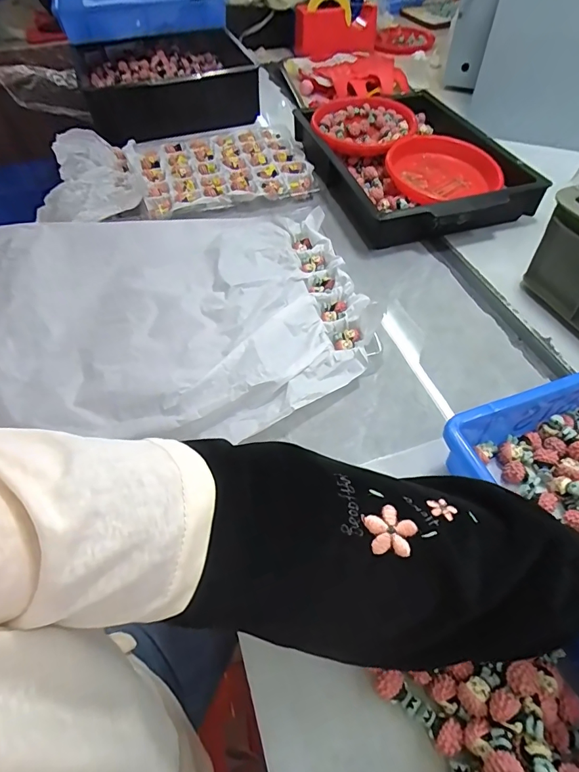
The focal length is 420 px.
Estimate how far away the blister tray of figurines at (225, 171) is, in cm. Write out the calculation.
Edge pixels: (143, 180), (305, 158)
Real size ≈ 28.2 cm
Size in the image = √((305 - 143)² + (180 - 158)²) = 163 px
Distance from the camera = focal length × real size / size in the image = 420 × 28.2 / 163 = 72.7 cm
